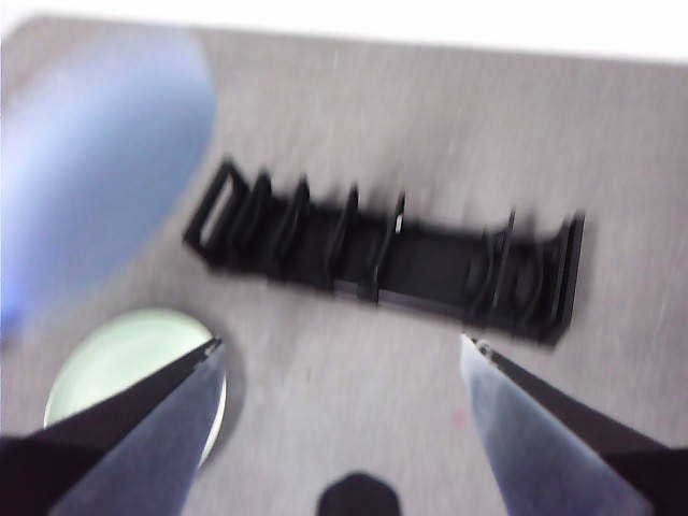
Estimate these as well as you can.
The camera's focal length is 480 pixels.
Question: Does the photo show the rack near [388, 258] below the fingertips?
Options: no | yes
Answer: no

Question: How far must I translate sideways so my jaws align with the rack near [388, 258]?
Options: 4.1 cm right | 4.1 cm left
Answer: 4.1 cm right

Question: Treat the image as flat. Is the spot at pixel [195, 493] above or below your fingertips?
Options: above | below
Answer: below

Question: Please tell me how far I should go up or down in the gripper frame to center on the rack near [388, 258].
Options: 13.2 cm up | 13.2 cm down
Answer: 13.2 cm down

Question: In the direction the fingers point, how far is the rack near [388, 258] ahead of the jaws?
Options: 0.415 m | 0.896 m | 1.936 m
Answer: 0.415 m

